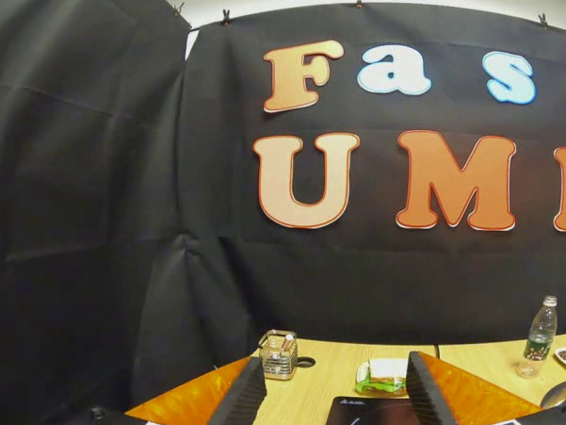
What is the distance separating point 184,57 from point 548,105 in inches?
49.61

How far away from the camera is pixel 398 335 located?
0.760 m

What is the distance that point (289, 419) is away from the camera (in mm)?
412

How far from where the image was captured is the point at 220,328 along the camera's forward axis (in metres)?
0.933

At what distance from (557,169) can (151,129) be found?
48.57 inches

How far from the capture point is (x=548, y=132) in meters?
0.631

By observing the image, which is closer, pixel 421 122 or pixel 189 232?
pixel 421 122

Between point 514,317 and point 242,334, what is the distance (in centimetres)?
88.9

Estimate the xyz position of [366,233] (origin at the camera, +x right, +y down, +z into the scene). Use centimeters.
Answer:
(22.9, 6.4, 80.1)

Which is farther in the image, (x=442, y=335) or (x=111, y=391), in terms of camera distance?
(x=442, y=335)

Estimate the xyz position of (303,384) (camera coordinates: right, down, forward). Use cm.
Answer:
(2.9, 40.8, 53.5)

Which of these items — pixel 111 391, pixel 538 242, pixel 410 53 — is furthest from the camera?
pixel 410 53

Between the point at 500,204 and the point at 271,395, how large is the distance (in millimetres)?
799

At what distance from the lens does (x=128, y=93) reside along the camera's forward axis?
70.1 cm

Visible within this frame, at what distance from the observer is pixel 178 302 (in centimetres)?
86.5

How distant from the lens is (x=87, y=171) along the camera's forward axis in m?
0.594

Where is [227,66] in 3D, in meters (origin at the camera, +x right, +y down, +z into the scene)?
(-0.220, -0.594, 0.961)

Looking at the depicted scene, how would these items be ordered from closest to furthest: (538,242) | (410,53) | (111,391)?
(111,391), (538,242), (410,53)

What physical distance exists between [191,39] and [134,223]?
2.714ft

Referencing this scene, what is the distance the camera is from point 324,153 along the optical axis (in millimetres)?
848

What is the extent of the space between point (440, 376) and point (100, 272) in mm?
743

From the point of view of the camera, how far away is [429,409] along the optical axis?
3.12 inches

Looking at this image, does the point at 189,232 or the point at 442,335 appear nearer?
the point at 442,335
